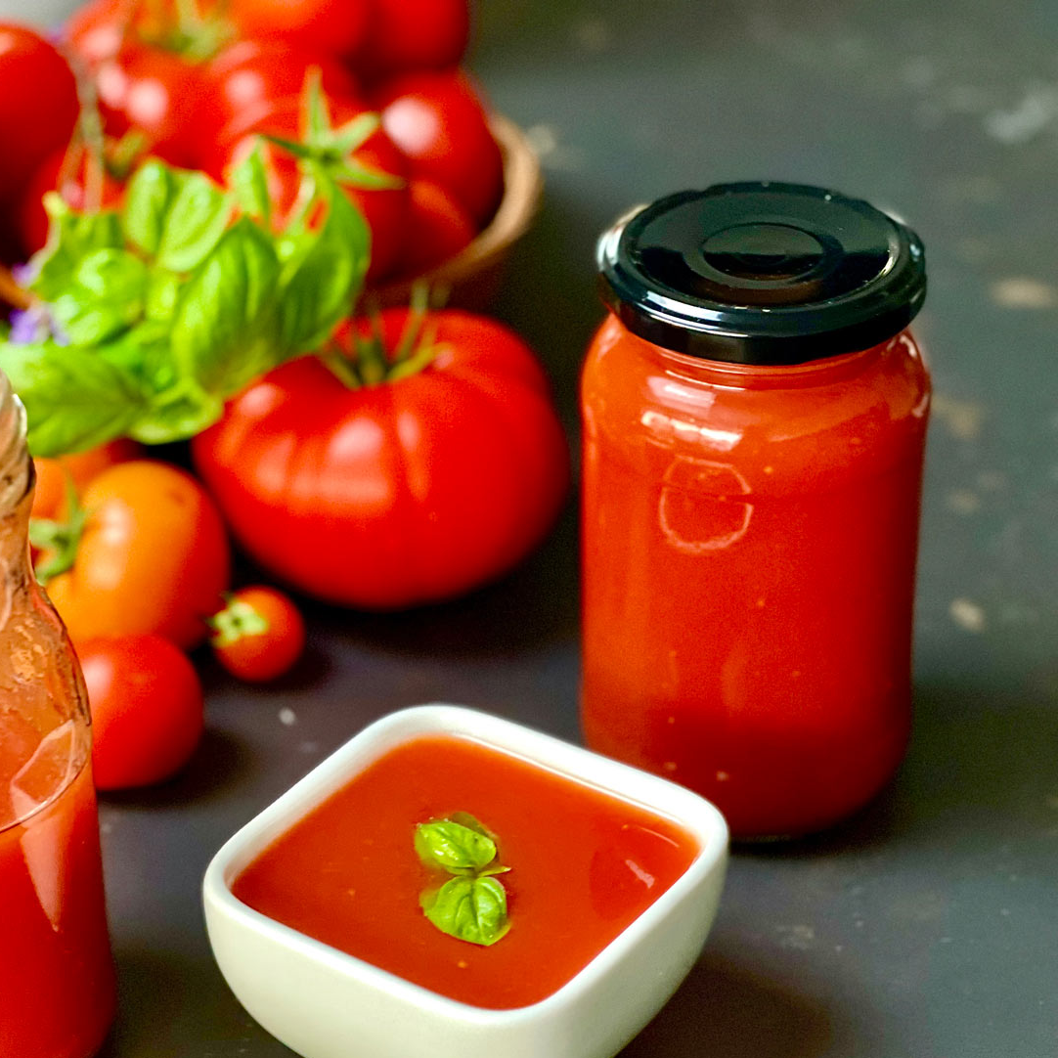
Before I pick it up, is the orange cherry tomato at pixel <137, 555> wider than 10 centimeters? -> Nope.
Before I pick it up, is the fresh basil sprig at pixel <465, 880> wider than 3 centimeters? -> Nope.
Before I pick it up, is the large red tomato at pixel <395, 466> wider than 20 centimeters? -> Nope.
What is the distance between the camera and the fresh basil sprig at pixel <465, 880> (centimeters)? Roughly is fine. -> 59 centimeters.
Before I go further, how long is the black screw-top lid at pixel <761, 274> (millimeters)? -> 65 millimeters.
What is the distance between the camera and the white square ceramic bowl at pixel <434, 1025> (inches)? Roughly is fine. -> 22 inches.
